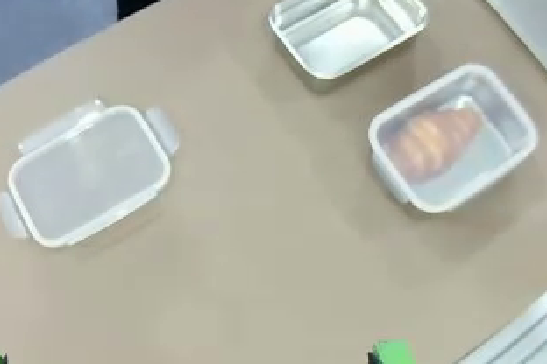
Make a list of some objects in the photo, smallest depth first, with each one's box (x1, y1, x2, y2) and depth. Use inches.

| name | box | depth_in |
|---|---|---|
| croissant | [386, 108, 482, 182] | 27.5 |
| metal container | [368, 65, 538, 214] | 28.2 |

